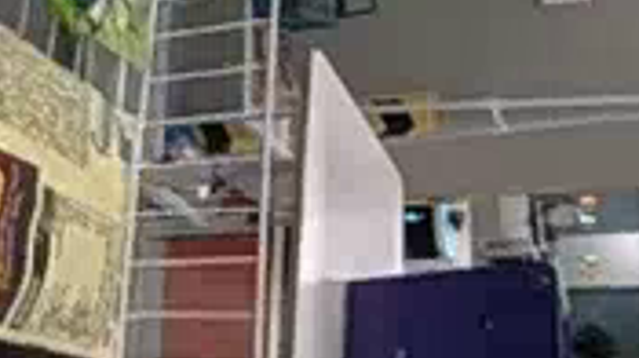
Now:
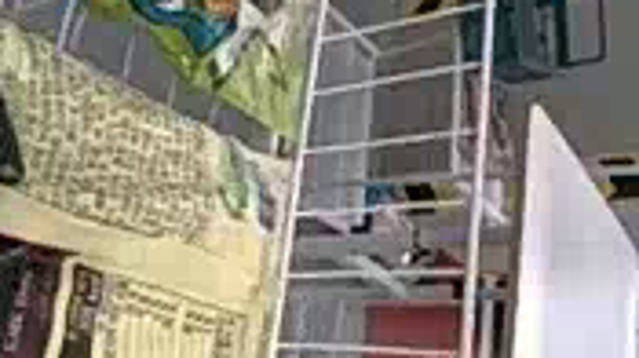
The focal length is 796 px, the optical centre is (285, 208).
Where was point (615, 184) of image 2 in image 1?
[385, 122]
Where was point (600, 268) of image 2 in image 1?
[370, 187]
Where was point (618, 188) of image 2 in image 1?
[388, 125]
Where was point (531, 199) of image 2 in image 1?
[311, 123]
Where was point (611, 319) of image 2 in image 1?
[380, 228]
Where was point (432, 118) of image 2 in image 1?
[225, 64]
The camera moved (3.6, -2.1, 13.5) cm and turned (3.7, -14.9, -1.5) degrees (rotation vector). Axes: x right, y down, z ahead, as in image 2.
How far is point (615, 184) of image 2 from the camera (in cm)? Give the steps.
In image 1: (385, 122)
Lens distortion: small
Without the rotation = (385, 122) rotated by (-3.7, 14.9, 1.5) degrees = (608, 175)
Parallax in y = 175 - 184 = -9 px, too small to triangulate
Depth by eye ~ 180.3 cm
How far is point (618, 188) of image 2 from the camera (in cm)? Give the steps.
In image 1: (388, 125)
Lens distortion: small
Without the rotation = (388, 125) rotated by (-3.7, 14.9, 1.5) degrees = (612, 179)
Parallax in y = 179 - 188 = -9 px, too small to triangulate
Depth by eye ~ 180.4 cm
